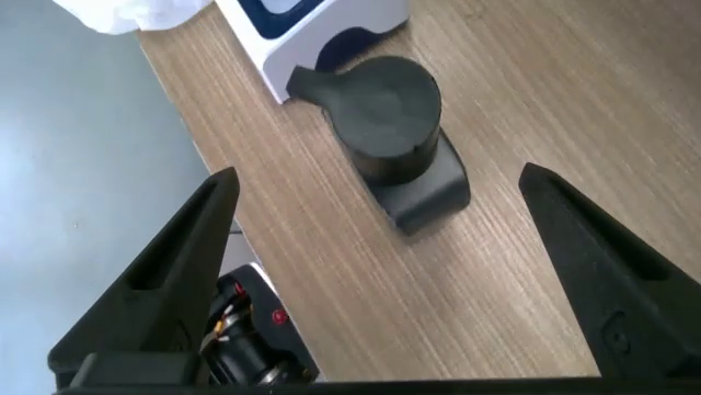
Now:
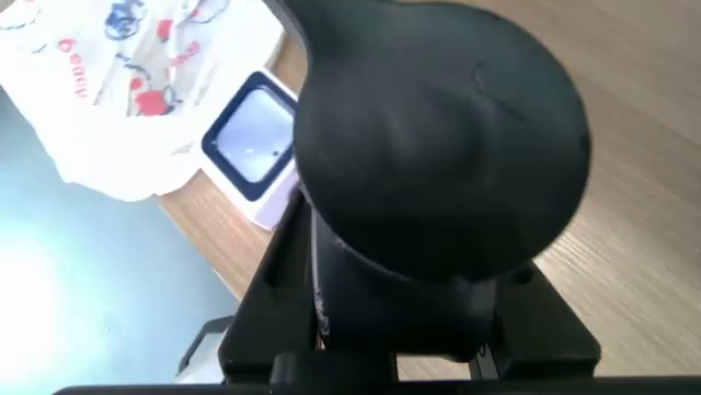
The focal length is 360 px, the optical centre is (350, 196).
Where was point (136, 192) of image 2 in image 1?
[113, 19]
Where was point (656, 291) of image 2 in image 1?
out of view
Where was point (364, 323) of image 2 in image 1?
moved
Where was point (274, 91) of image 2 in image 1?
out of view
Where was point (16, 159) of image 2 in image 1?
[9, 24]
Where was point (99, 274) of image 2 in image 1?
[75, 168]
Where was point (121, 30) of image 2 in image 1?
out of view
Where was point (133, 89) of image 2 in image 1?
out of view
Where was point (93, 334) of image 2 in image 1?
[57, 228]
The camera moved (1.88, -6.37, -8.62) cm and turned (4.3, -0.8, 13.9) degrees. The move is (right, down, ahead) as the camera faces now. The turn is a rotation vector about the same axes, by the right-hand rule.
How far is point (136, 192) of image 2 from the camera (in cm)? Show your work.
In image 1: (113, 19)
Lens distortion: small
Without the rotation = (113, 19) rotated by (-4.3, 0.8, -13.9) degrees = (95, 111)
Parallax in y = 111 - 192 = -81 px
Pixels from centre = 111 - 196 = -85 px
Depth = (focal length * move down - pixels from centre * move ahead) / parallax = (360 * (-6.37) - (-85) * (-8.62)) / (-81) = (-2293.2 - 732.7) / (-81) = -3025.9 / (-81) = 37.4 cm
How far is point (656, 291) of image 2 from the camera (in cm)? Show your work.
In image 1: out of view, so can't triangulate
Depth by eye: about 26.3 cm
